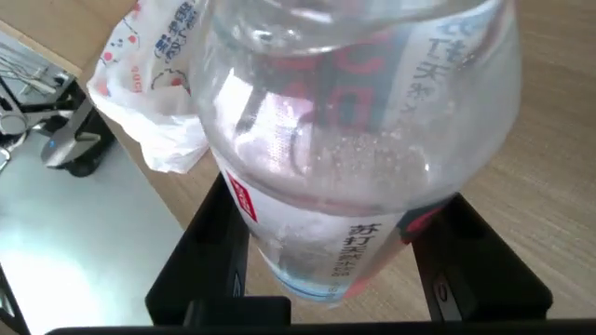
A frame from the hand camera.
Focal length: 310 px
Depth reading at the surface at [502, 193] (cm)?
26.9 centimeters

Compute the depth difference, the surface at [194, 133] minus the surface at [312, 314]. Answer in cm.
7.9 centimeters

Can you tell me whether the surface at [128, 59] or the surface at [572, 258] is closer to the camera?
the surface at [572, 258]

Camera distance of the surface at [404, 308] (cm)?
25.0 centimeters

Depth to the surface at [386, 312], please. Answer in cm.
25.4 centimeters

